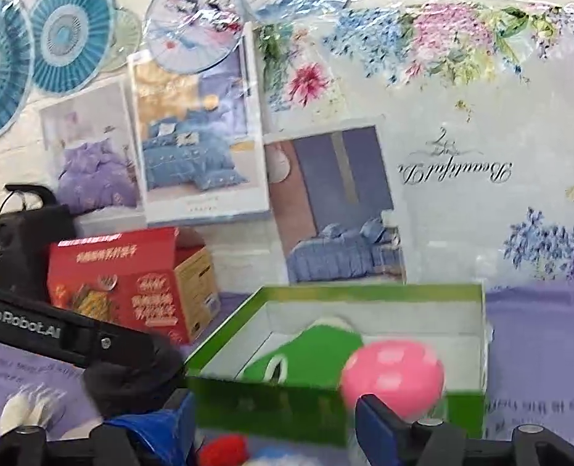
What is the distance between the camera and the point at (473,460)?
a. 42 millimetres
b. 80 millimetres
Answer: b.
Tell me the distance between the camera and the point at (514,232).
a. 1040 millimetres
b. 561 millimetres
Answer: b.
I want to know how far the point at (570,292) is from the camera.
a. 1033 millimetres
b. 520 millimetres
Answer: b.
